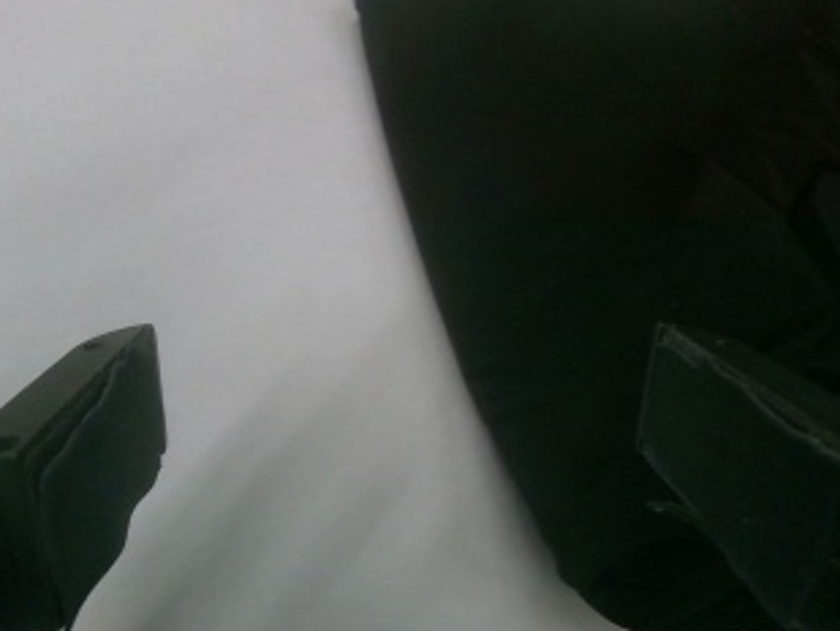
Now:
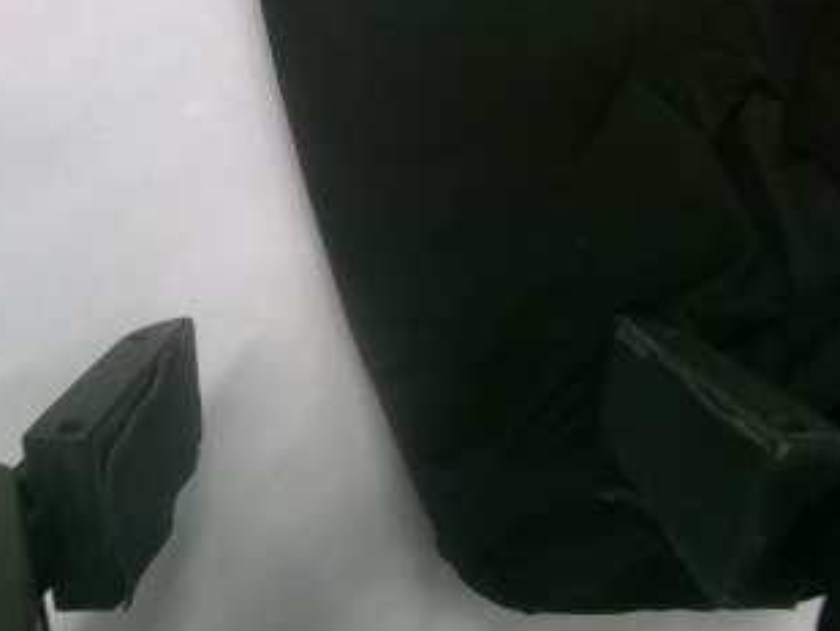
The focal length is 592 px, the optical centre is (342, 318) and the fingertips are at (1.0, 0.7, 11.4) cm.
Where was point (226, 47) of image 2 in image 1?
[344, 131]
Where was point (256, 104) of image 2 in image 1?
[373, 182]
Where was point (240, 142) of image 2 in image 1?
[358, 214]
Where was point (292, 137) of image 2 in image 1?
[406, 213]
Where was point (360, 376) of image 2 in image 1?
[472, 419]
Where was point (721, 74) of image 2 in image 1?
[791, 156]
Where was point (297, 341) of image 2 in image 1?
[406, 389]
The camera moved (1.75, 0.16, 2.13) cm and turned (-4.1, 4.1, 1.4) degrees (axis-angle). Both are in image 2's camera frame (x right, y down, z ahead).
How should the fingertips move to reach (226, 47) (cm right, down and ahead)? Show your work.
Same point in image 1: (344, 131)
Lens distortion: small
Without the rotation = (344, 131) rotated by (4.1, -4.1, -1.4) degrees = (296, 83)
Shift in x = 296 - 226 = 70 px
Pixels from centre = 296 - 342 = -46 px
Depth = (focal length · move right - pixels from centre · move ahead) / shift = (592 · 1.75 - (-46) · 2.13) / 70 = (1036 - (-97.98)) / 70 = 1133.98 / 70 = 16.2 cm
Right of the camera = (x - centre x) · depth / focal length = (226 - 342) · 16.2 / 592 = -3.2 cm
Down from the camera = (y - centre y) · depth / focal length = (47 - 318) · 16.2 / 592 = -7.4 cm
Offset = (right, down, depth) - fingertips = (-3.2, -7.4, 16.2) - (1.0, 0.7, 11.4) = (-4.2, -8.1, 4.8) cm
Would closing now pinch that exact spot? no
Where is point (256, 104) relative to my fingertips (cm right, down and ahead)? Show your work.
Same point in image 1: (373, 182)
Lens distortion: small
Without the rotation = (373, 182) rotated by (4.1, -4.1, -1.4) degrees = (327, 137)
Shift in x = 327 - 256 = 71 px
Pixels from centre = 327 - 342 = -15 px
Depth = (focal length · move right - pixels from centre · move ahead) / shift = (592 · 1.75 - (-15) · 2.13) / 71 = (1036 - (-31.95)) / 71 = 1067.95 / 71 = 15.0 cm
Right of the camera = (x - centre x) · depth / focal length = (256 - 342) · 15.0 / 592 = -2.2 cm
Down from the camera = (y - centre y) · depth / focal length = (104 - 318) · 15.0 / 592 = -5.4 cm
Offset = (right, down, depth) - fingertips = (-2.2, -5.4, 15.0) - (1.0, 0.7, 11.4) = (-3.2, -6.1, 3.6) cm
Would closing now pinch that exact spot? no
